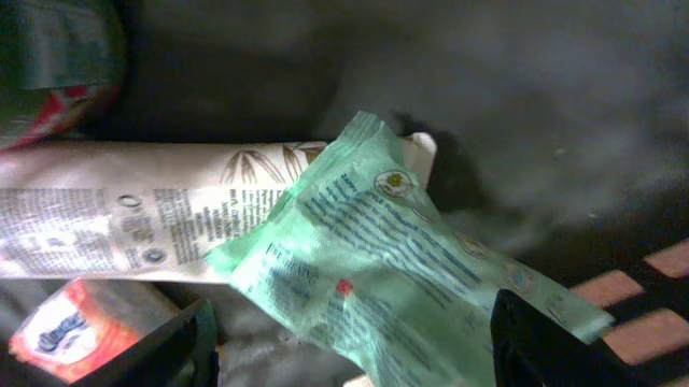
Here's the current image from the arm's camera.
- Sliding a ruler held flat across the picture from its top edge downward, which of the green-lidded jar at column 60, row 33 or the pale green pouch at column 355, row 267 does the ruler reach first?
- the green-lidded jar
- If an outpainting tool extended the scene outward past the pale green pouch at column 355, row 267, away from the green-lidded jar at column 60, row 33, which border would grow, left or right?
- right
- If a scanner swept across the photo starting from its left edge, which would it reach first, the green-lidded jar at column 60, row 33 or the pale green pouch at column 355, row 267?
- the green-lidded jar
- Taking image rows numbered from the bottom, is the row of the green-lidded jar at column 60, row 33 minus the row of the pale green pouch at column 355, row 267 positive or negative?
- positive
